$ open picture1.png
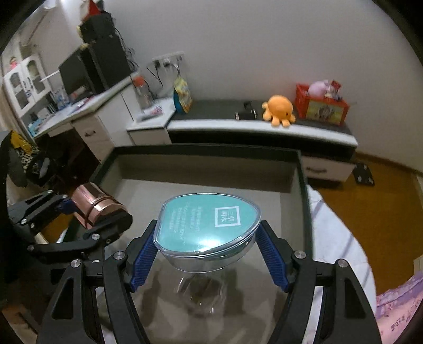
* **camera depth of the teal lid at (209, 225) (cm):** 9.4
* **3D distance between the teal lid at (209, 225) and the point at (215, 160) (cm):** 12.1
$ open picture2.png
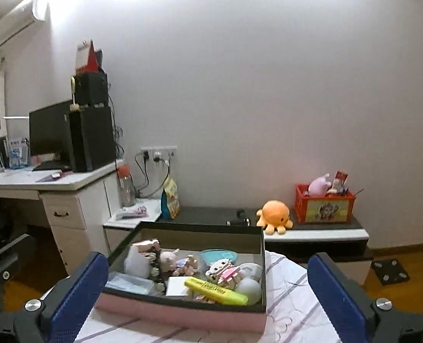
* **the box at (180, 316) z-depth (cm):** 28.1
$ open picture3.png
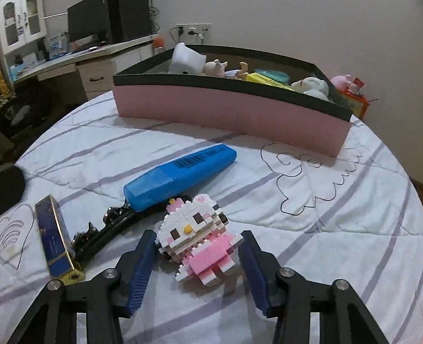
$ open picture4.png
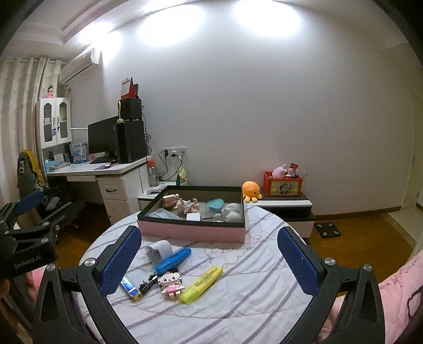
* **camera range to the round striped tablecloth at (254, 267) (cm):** 28.1
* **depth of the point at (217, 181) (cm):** 154.2
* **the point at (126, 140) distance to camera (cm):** 120.7
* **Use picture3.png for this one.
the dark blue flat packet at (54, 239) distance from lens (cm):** 9.6
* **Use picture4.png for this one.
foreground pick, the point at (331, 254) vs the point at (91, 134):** point at (331, 254)
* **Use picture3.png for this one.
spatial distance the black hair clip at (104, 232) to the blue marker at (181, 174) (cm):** 6.4
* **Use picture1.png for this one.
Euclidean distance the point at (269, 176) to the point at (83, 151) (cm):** 242.3
